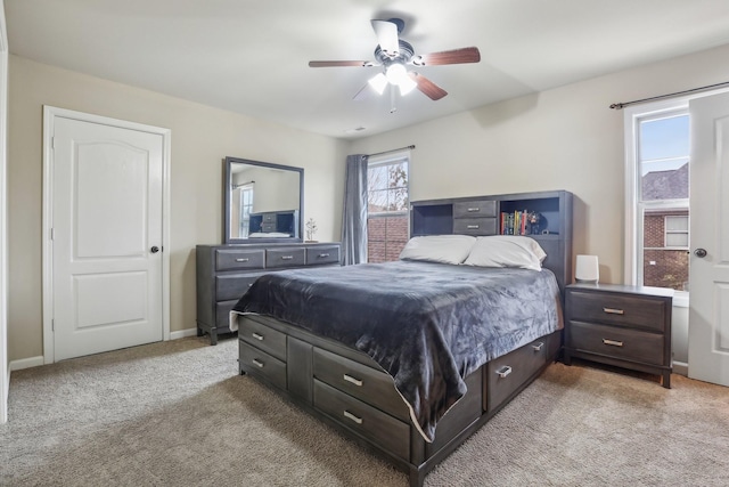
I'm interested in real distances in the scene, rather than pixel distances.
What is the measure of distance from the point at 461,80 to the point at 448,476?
3.08 metres

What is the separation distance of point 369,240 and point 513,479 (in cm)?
381

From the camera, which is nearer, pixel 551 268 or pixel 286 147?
pixel 551 268

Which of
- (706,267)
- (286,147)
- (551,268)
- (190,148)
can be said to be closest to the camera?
(706,267)

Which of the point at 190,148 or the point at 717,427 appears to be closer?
the point at 717,427

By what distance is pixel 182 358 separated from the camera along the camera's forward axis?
3.10 meters

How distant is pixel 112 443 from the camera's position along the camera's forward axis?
1828mm

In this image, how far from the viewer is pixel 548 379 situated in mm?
2650

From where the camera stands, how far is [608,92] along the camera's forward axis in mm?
3109

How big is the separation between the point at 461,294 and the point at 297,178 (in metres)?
3.32

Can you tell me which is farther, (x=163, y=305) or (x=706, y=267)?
(x=163, y=305)

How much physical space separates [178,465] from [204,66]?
9.55 feet

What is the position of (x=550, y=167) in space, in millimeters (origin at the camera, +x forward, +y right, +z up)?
(3461, 1846, 757)

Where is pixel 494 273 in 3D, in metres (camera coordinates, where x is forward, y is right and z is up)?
(2.67, 1.00, -0.23)

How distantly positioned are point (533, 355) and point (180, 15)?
329 centimetres

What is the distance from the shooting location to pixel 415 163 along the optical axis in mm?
4559

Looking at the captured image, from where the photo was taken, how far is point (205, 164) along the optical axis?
3.89 m

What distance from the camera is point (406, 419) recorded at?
1.54 meters

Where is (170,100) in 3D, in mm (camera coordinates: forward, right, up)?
(3609, -2008, 1472)

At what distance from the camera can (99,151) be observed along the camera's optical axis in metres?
3.19

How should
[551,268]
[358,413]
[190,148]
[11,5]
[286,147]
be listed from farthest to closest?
[286,147]
[190,148]
[551,268]
[11,5]
[358,413]

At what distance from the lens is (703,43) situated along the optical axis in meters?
2.58

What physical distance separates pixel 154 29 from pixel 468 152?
3.16 metres
